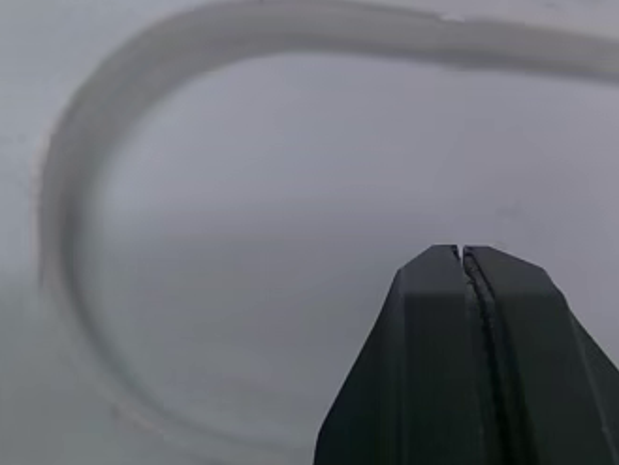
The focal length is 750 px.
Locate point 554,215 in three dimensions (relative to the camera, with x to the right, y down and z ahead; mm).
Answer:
(38, -3, 112)

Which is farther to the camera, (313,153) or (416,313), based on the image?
(313,153)

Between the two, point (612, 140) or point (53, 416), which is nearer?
point (53, 416)

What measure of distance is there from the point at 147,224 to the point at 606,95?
78mm

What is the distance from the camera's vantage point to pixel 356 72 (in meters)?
0.110

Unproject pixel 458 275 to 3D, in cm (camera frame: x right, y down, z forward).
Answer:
(1.7, 0.5, 8.3)

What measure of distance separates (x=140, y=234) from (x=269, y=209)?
1.7 centimetres

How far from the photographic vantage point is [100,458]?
0.284 ft

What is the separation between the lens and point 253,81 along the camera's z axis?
0.106m

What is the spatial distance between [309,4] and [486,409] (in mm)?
67

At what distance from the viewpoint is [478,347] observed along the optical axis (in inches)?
2.76

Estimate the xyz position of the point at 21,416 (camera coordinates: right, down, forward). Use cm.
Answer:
(-3.2, 2.0, 8.6)

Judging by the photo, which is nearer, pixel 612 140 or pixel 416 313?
pixel 416 313

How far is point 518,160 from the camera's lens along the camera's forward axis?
11.3cm

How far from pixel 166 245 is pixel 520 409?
52 millimetres

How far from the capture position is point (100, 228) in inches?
3.77

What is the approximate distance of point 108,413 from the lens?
88 millimetres

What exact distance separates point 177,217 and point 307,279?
0.019 meters

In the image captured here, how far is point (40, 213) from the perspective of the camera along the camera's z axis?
0.304 ft

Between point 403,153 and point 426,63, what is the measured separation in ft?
0.052

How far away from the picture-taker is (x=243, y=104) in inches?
4.15
